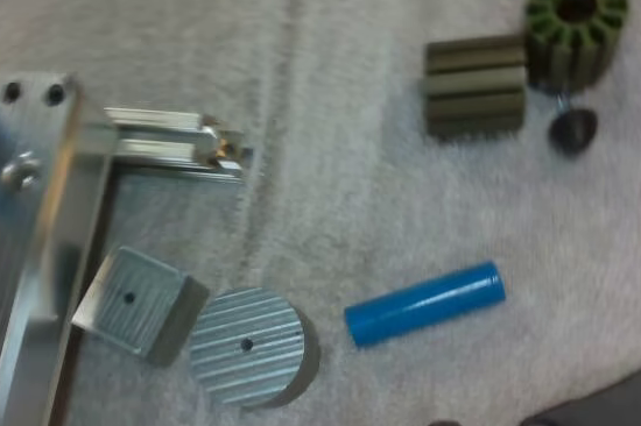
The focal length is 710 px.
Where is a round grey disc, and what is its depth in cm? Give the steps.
Position in the image: (252, 346)
Edges: (190, 348), (317, 348)
Apparent size = 317 - 190 = 127 px
Real size ≈ 5.0 cm
Distance from the camera = focal length · real size / apparent size = 710 · 5.0 / 127 = 28.0 cm
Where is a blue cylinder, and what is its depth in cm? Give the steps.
Position in the image: (434, 302)
Edges: (350, 329), (500, 279)
Apparent size = √((500 - 350)² + (329 - 279)²) = 158 px
Real size ≈ 6.1 cm
Distance from the camera = focal length · real size / apparent size = 710 · 6.1 / 158 = 27.4 cm
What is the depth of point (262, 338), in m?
0.274
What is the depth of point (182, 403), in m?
0.302
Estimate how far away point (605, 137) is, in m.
0.292
